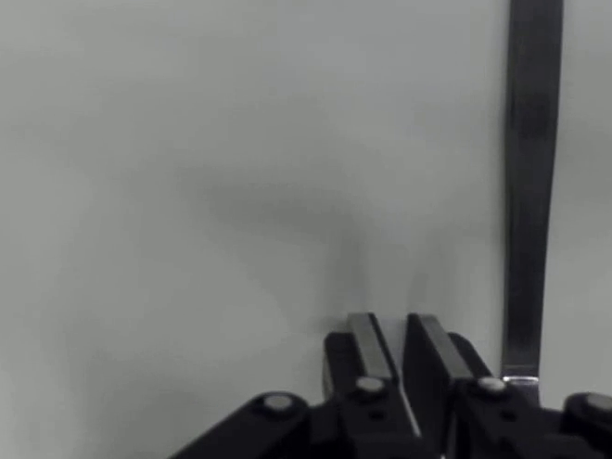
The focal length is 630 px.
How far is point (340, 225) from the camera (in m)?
0.163
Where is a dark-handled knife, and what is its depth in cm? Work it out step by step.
Pixel: (531, 132)
Edge pixels: (504, 164), (554, 166)
Size in pixels = √((554 − 504)² + (166 − 164)²) = 50 px
True size ≈ 1.2 cm
Depth = focal length × true size / size in pixels = 630 × 1.2 / 50 = 15.1 cm
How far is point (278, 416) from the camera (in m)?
0.114
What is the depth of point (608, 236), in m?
0.159
